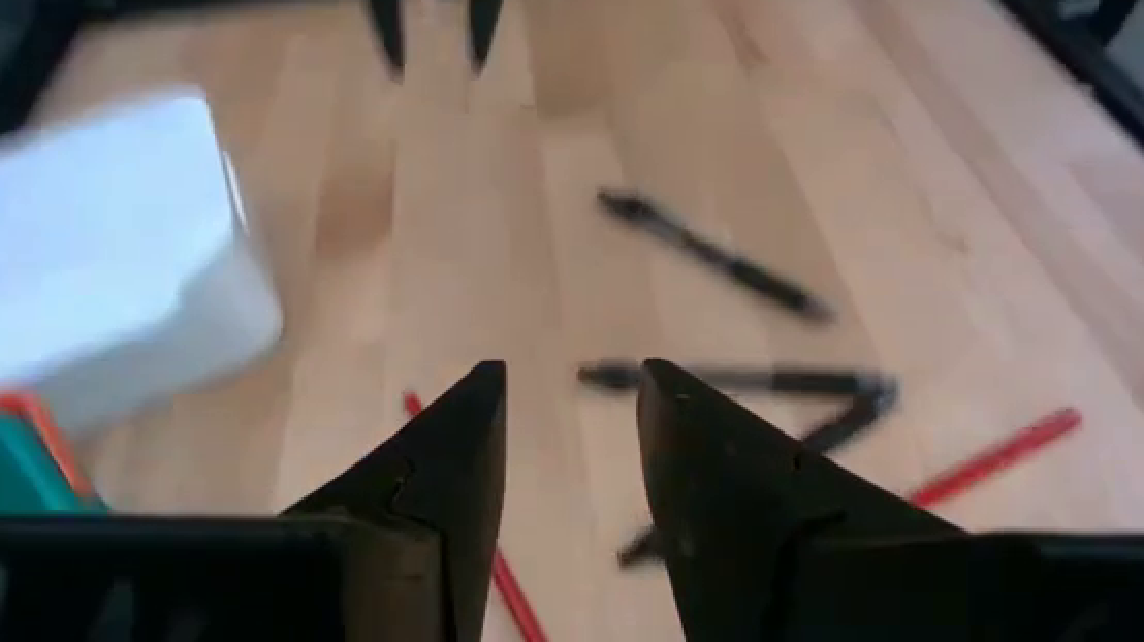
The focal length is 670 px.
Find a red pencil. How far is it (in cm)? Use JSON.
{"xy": [519, 607], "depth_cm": 25.9}
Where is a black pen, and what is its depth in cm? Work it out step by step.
Position in the image: (630, 207)
Endpoints: (599, 191), (830, 315)
Apparent span = sqrt((830 - 599)^2 + (315 - 191)^2) = 262 px
Physical span ≈ 14.0 cm
Distance from the camera = focal length * physical span / apparent span = 670 * 14.0 / 262 = 35.8 cm
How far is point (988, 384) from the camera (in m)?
0.29
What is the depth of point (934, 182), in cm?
37.1
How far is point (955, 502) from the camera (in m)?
0.27
